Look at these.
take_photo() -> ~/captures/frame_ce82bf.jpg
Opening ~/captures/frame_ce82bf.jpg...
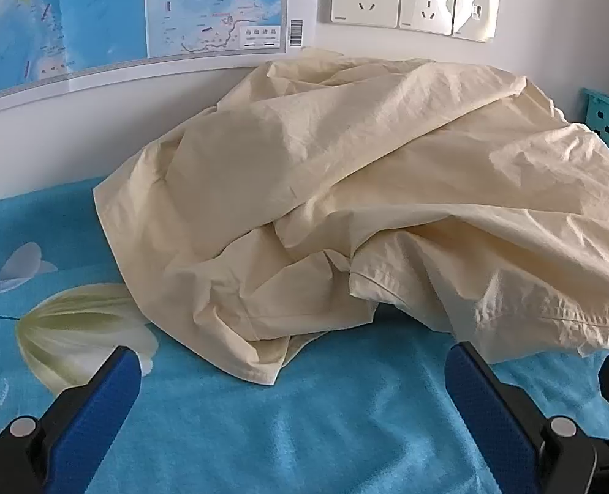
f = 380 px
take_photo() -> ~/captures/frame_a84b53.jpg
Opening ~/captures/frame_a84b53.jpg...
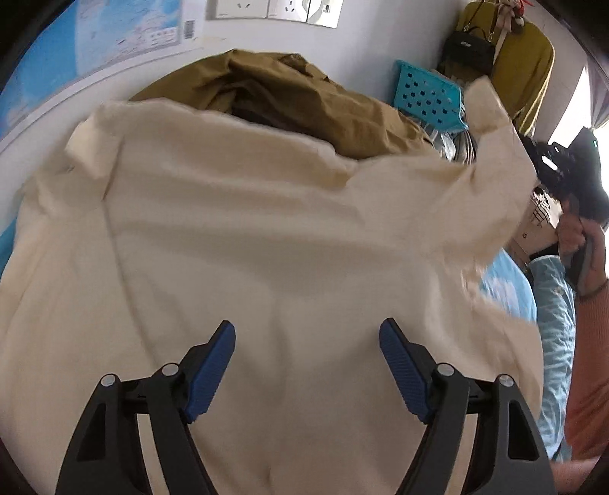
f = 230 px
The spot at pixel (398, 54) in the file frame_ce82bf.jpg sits 35.9 cm from the camera.
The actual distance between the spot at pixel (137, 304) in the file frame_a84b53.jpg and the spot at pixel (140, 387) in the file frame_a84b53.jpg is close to 7.6 cm.
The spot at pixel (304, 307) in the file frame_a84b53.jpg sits 13.5 cm from the camera.
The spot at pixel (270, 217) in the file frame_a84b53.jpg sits 15.4 cm from the camera.
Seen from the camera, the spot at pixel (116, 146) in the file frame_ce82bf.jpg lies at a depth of 30.6 cm.
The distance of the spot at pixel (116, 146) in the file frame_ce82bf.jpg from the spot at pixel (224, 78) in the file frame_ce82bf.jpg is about 11.7 cm.
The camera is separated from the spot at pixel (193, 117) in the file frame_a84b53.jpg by 13.7 cm.
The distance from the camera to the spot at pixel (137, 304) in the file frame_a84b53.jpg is 12.0 cm.
